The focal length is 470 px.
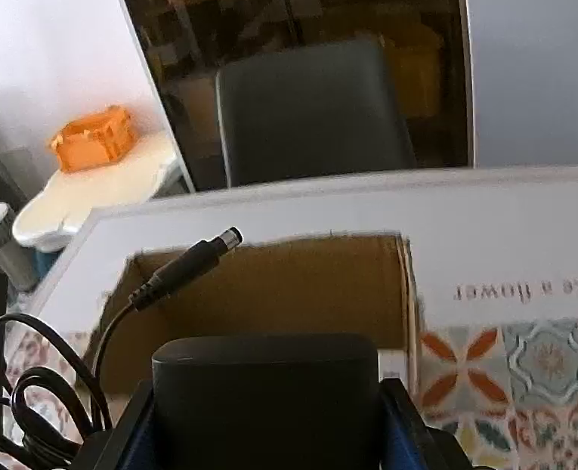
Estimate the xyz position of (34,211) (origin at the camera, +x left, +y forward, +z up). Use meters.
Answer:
(0.882, 1.450, 0.096)

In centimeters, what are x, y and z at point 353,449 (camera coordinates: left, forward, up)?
(-1.5, 9.6, -4.8)

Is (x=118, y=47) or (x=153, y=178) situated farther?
(x=118, y=47)

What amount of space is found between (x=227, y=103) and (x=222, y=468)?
3.106ft

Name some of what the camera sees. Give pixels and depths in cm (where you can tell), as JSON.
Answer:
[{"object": "black power adapter", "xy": [263, 402], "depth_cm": 9.7}, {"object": "barrel plug", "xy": [187, 262]}, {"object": "open cardboard box", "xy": [263, 289], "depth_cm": 39.7}]

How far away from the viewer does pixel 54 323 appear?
1.905ft

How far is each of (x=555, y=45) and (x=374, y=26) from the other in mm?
482

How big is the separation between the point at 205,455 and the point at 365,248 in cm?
27.3

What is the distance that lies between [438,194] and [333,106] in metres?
0.40

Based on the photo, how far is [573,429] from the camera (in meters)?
0.33

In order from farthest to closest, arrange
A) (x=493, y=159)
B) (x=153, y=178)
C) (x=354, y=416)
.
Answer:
(x=153, y=178) > (x=493, y=159) > (x=354, y=416)

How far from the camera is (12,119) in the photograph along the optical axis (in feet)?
5.77

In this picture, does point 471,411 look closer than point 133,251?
Yes

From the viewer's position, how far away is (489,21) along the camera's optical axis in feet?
2.93

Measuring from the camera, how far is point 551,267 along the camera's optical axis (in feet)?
1.56

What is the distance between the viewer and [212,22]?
3.835 feet

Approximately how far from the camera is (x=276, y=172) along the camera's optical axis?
1.01m

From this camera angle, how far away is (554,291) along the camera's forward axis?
0.45 m
